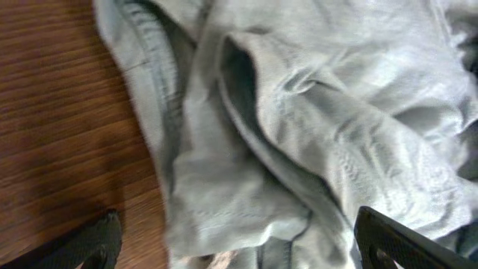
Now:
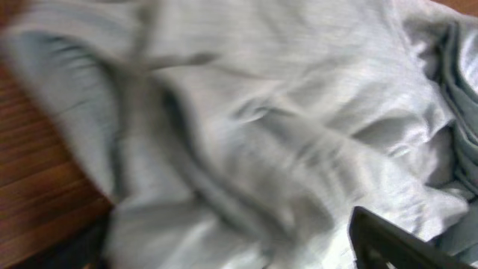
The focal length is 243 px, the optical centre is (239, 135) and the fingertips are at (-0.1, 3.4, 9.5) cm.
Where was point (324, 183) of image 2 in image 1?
[364, 156]
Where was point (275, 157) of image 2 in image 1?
[319, 128]
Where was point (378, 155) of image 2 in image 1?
[416, 136]
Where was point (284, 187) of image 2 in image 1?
[326, 156]
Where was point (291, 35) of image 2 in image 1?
[336, 16]
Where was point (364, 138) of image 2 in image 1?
[402, 120]
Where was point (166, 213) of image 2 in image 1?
[220, 169]
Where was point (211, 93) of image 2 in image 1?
[271, 59]
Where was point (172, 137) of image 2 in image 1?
[227, 100]
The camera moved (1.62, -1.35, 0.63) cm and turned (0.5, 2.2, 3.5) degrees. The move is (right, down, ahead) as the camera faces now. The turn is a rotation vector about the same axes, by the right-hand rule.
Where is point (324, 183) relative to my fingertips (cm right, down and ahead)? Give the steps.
Match in image 1: (364, 156)
Lens distortion: small
Corrected for the turn = (364, 156) rotated by (-0.5, -2.2, -3.5) degrees = (354, 150)
Shift in y = 150 - 183 = -33 px
Pixels from centre = 150 - 135 = 15 px
Depth = (focal length * move down - pixels from centre * move ahead) / shift = (243 * (-1.35) - 15 * 0.63) / (-33) = (-328.05 - 9.45) / (-33) = -337.5 / (-33) = 10.2 cm
Right of the camera = (x - centre x) * depth / focal length = (324 - 239) * 10.2 / 243 = 3.6 cm
Down from the camera = (y - centre y) * depth / focal length = (183 - 135) * 10.2 / 243 = 2.0 cm
Offset = (right, down, depth) - fingertips = (3.6, 2.0, 10.2) - (-0.1, 3.4, 9.5) = (3.7, -1.4, 0.7) cm
Would the fingertips close on that exact spot? maybe
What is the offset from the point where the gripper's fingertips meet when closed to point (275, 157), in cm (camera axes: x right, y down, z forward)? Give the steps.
Match in image 1: (319, 128)
Lens distortion: small
Corrected for the turn = (319, 128) rotated by (-0.5, -2.2, -3.5) degrees = (308, 126)
Shift in x = 308 - 275 = 33 px
Pixels from centre = 308 - 239 = 69 px
Depth = (focal length * move right - pixels from centre * move ahead) / shift = (243 * 1.62 - 69 * 0.63) / 33 = (393.66 - 43.47) / 33 = 350.19 / 33 = 10.6 cm
Right of the camera = (x - centre x) * depth / focal length = (275 - 239) * 10.6 / 243 = 1.6 cm
Down from the camera = (y - centre y) * depth / focal length = (157 - 135) * 10.6 / 243 = 1.0 cm
Offset = (right, down, depth) - fingertips = (1.6, 1.0, 10.6) - (-0.1, 3.4, 9.5) = (1.7, -2.4, 1.1) cm
Would the fingertips close on that exact spot? no
